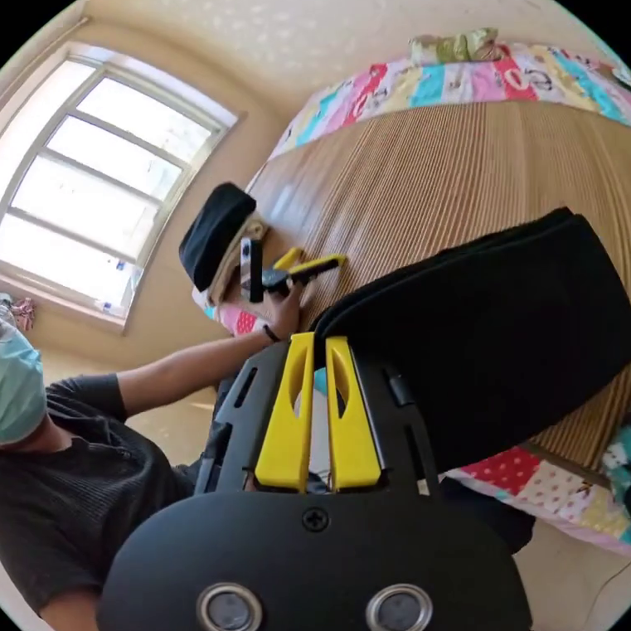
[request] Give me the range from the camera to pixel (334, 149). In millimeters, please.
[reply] 829mm
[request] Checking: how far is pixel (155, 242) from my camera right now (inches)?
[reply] 60.2in
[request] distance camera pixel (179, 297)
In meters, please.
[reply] 1.734m
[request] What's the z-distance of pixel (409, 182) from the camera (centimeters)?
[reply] 52.2cm
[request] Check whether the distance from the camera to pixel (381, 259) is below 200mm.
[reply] No
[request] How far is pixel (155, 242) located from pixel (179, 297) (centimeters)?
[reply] 48.5cm
